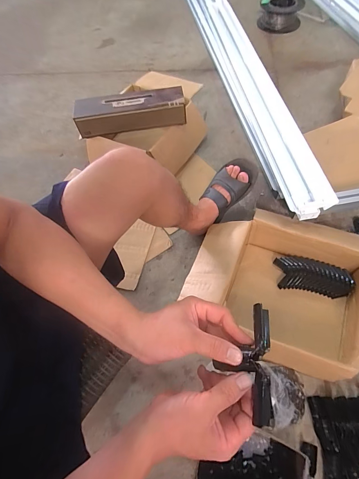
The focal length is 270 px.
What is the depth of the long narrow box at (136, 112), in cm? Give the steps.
Opposite edges: (73, 120), (185, 104)
Real span ≈ 39.8 cm
Span in pixels = √((185 − 73)² + (120 − 104)²) = 113 px
Distance = focal length × real span / span in pixels = 270 × 39.8 / 113 = 95.1 cm
